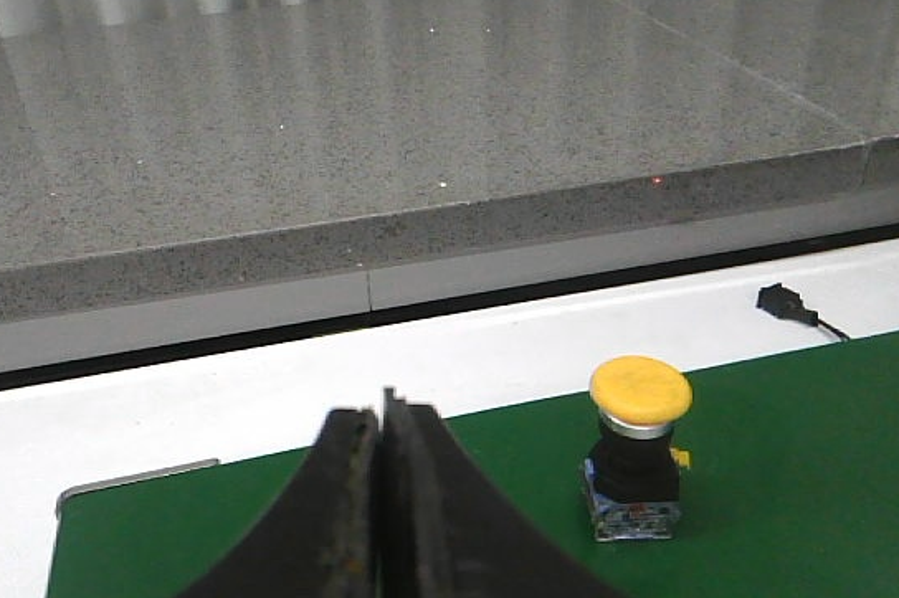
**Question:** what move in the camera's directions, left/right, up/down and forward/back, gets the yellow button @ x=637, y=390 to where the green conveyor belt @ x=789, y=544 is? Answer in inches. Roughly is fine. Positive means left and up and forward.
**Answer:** [-3, -3, +1]

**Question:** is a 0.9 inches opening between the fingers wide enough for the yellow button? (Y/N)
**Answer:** N

